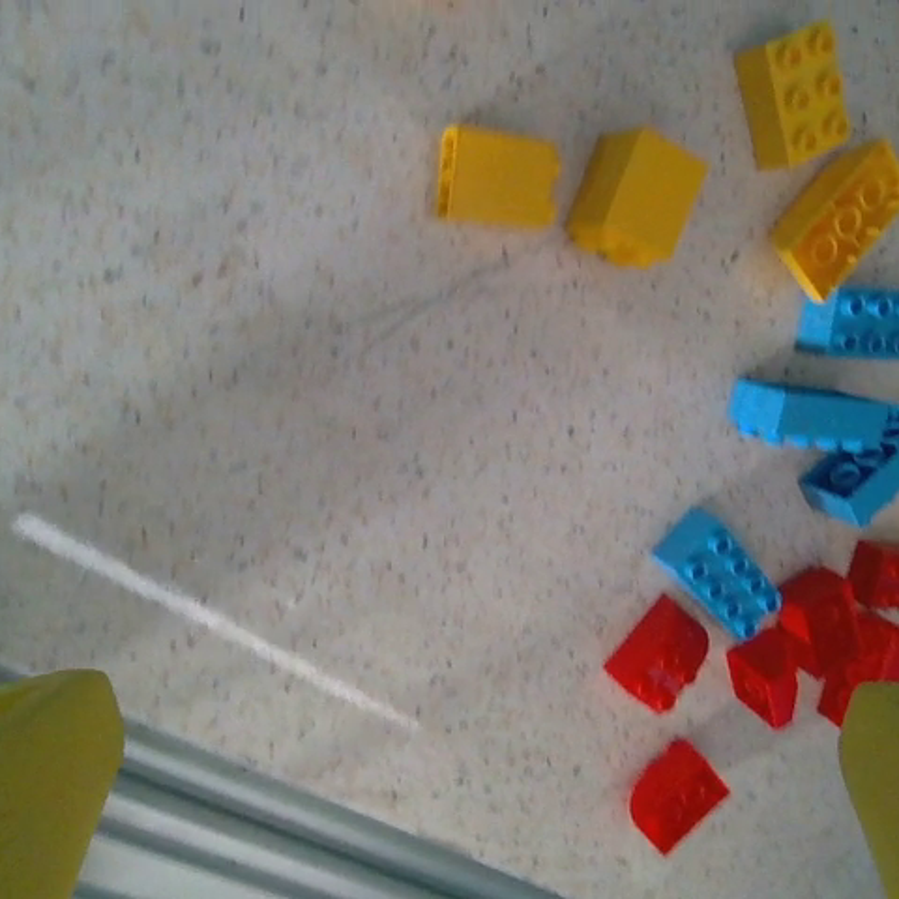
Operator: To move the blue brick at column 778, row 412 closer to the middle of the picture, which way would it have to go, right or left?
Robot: Left
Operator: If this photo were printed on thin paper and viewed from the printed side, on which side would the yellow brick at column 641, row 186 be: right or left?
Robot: Right
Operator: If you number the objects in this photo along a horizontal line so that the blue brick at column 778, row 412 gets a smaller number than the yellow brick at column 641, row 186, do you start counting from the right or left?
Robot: Right
